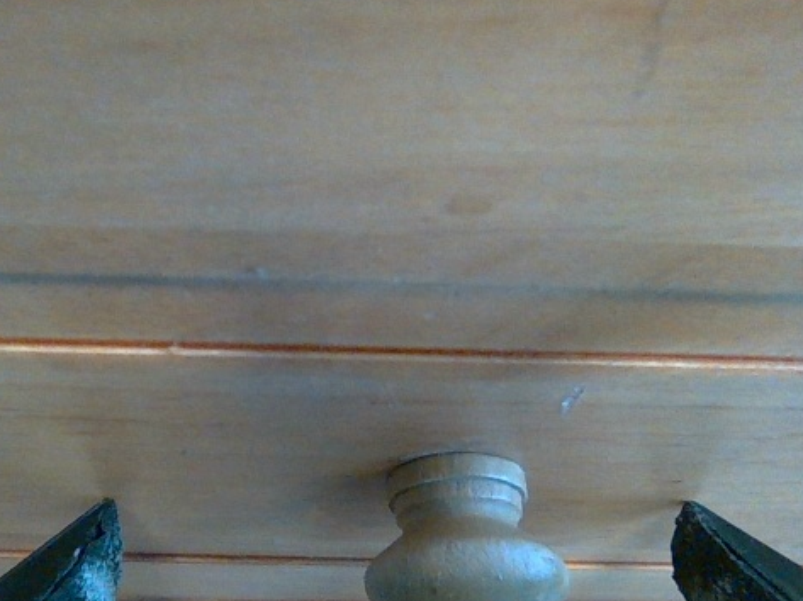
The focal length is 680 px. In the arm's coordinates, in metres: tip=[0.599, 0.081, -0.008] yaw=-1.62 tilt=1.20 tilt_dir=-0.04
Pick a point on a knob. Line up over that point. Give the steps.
Knob: at (466, 545)
Spot straight below the gripper: (383, 514)
Offset right in the picture ≈ 0.008 m
Offset up in the picture ≈ -0.014 m
Picture right, in the arm's axes = (cos(yaw), sin(yaw)) = (cos(-1.62), sin(-1.62)) = (-0.049, -0.999)
Picture up, in the arm's axes = (-sin(yaw), cos(yaw)) = (0.999, -0.049)
Move = offset right × picture right + offset up × picture up = 0.008 × (-0.049, -0.999) + (-0.014) × (0.999, -0.049) = (-0.014, -0.007) m
New position = tip + move = (0.599, 0.081) + (-0.014, -0.007) = (0.585, 0.074) m
Distance to move = √((-0.014)² + (-0.007)²) = 0.016 m
Lined up before the move (within 0.02 m)? 0.016 < 0.02, so yes
